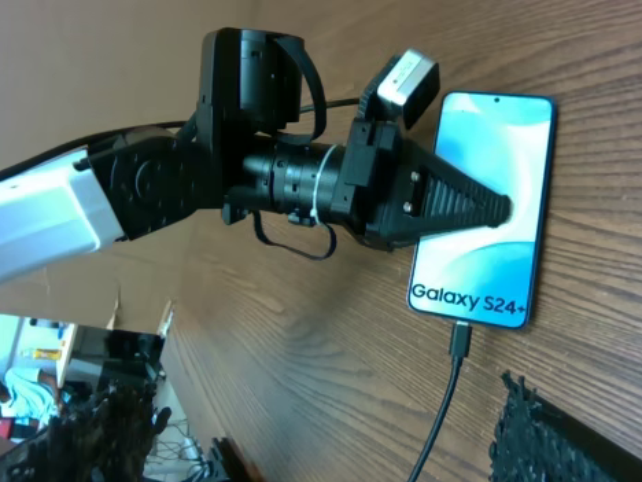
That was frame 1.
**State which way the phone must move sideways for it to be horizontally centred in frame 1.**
Left

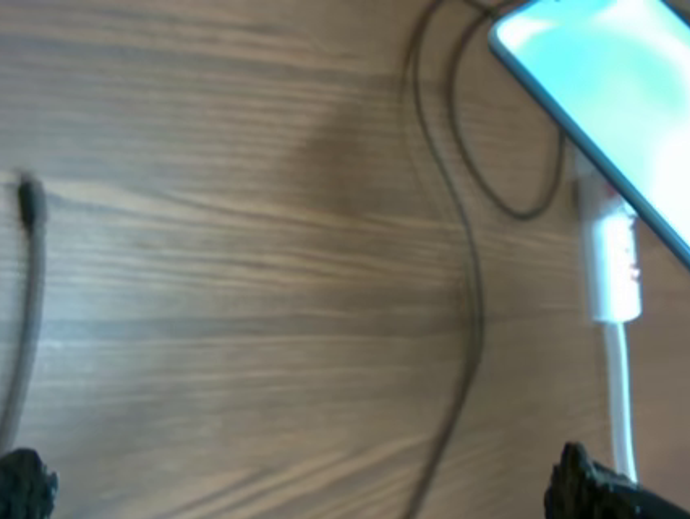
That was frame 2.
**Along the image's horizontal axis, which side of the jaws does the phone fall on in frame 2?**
Right

